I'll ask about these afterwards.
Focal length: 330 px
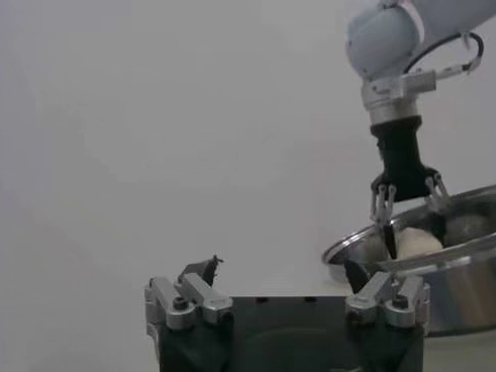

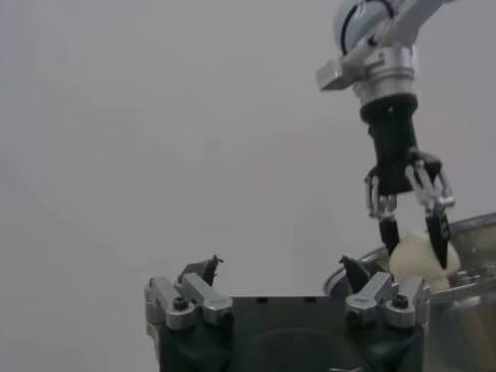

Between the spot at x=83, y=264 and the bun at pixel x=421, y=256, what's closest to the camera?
The bun at pixel x=421, y=256.

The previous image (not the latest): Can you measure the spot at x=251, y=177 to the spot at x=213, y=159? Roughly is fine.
84 mm.

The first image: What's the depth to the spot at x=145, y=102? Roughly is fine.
659 mm.

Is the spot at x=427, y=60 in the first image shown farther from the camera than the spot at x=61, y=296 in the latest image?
Yes.

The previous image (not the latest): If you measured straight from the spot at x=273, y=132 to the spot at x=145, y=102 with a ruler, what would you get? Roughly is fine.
260 mm.

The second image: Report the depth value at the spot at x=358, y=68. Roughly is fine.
354 mm.

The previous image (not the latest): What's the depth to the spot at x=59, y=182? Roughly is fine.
639 mm.

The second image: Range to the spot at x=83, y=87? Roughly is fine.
651 mm.

